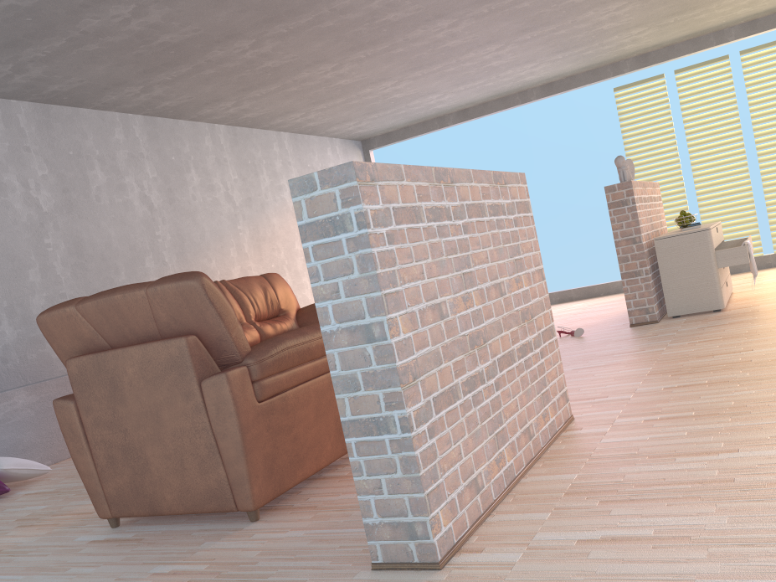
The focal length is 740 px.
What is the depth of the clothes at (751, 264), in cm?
545.3
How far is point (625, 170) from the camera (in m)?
5.63
